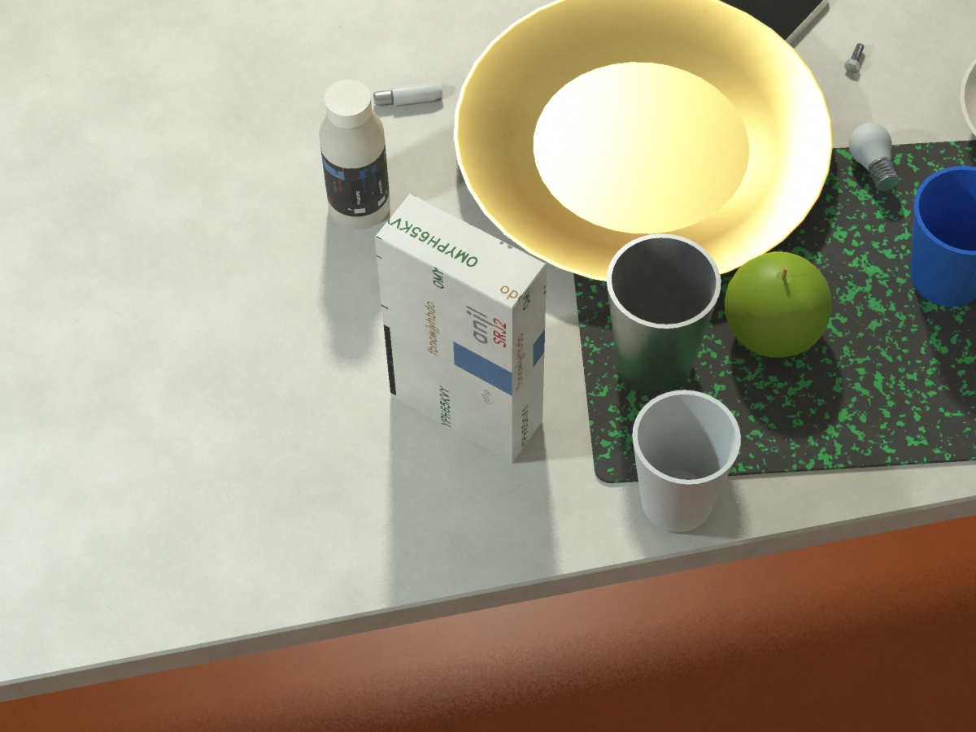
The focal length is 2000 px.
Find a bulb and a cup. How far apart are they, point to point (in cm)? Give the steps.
Bulb: pixel (874, 154), depth ≈ 138.2 cm
Cup: pixel (684, 452), depth ≈ 126.2 cm
Difference in the image plane ≈ 24.7 cm
Depth difference = 138.2 − 126.2 = 12.0 cm
Total distance = √(difference in the image plane² + depth difference²) = √(24.7² + 12.0²) = 27.5 cm
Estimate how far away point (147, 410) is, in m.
1.312
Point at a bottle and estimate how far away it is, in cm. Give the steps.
Position in the image: (354, 157)
Edge pixels: (322, 158), (384, 150)
Size in pixels = √((384 − 322)² + (158 − 150)²) = 63 px
Real size ≈ 4.2 cm
Distance from the camera = focal length × real size ÷ size in pixels = 2000 × 4.2 ÷ 63 = 133.3 cm
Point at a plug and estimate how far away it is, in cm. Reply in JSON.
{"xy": [409, 94], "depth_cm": 143.3}
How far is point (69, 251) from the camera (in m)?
1.379
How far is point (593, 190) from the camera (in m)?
1.393
